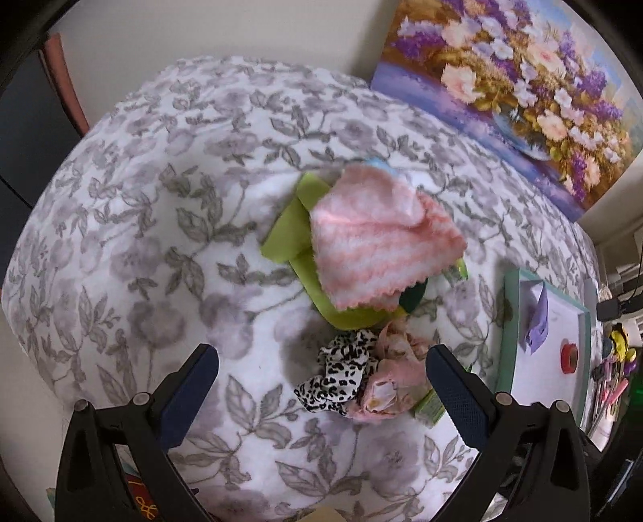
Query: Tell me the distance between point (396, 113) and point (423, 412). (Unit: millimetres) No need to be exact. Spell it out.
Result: four hundred twenty-nine millimetres
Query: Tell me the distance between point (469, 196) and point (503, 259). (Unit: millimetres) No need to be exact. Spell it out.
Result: one hundred three millimetres
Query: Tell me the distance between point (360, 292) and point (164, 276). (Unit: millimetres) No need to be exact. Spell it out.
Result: one hundred eighty-seven millimetres
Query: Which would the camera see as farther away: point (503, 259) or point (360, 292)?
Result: point (503, 259)
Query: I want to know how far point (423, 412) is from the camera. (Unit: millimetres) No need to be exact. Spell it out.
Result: one hundred sixty-nine millimetres
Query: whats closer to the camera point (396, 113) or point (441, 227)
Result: point (441, 227)
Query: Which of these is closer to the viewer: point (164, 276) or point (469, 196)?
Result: point (164, 276)
